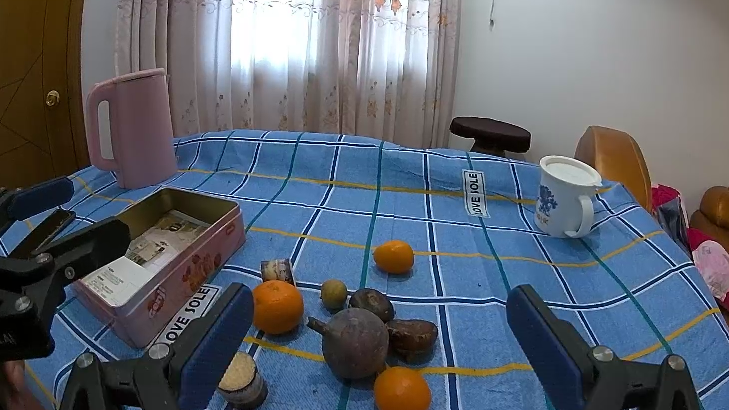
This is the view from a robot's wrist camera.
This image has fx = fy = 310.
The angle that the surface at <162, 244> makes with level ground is 1°.
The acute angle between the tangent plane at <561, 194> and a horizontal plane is 83°.
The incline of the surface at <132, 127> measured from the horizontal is 87°.
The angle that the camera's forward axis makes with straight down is 63°.
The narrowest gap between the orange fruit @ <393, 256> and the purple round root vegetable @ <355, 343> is 10.5 centimeters.
